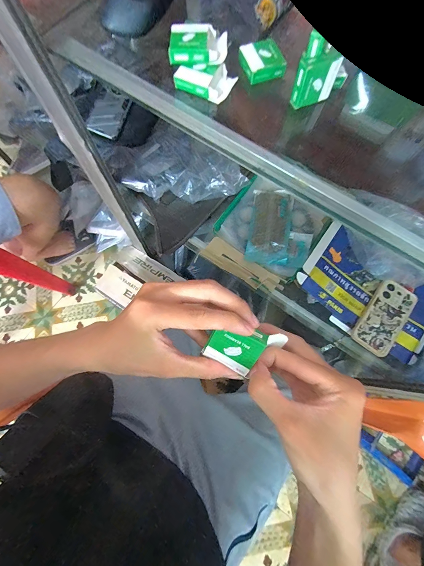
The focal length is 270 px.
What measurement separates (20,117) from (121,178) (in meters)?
0.31

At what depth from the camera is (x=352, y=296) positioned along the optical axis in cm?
58.5

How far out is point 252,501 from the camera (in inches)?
16.90

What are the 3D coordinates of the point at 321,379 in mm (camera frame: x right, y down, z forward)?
(92, 81, 224)

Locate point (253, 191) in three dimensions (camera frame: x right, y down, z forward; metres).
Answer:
(0.107, -0.238, 0.693)

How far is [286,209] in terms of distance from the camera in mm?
665

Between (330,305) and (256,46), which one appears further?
(330,305)

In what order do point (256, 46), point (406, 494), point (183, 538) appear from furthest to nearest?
point (406, 494) > point (183, 538) > point (256, 46)

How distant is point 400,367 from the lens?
0.58 meters

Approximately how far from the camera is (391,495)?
2.852ft

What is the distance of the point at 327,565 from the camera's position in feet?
0.70

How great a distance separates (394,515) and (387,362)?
61.4 centimetres

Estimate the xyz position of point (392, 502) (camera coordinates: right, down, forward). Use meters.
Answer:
(0.580, 0.707, 0.862)

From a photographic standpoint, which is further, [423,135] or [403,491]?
[403,491]

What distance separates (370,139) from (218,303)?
1.525 ft

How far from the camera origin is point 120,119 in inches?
24.36

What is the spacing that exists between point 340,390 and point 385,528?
1.01 metres

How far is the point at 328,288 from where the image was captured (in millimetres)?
587

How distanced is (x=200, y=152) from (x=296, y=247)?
0.31 metres

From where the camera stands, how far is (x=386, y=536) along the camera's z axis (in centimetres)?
81.7

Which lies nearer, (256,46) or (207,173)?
(256,46)

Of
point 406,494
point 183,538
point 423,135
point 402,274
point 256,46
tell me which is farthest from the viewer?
point 406,494

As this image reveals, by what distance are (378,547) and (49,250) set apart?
1.50 m
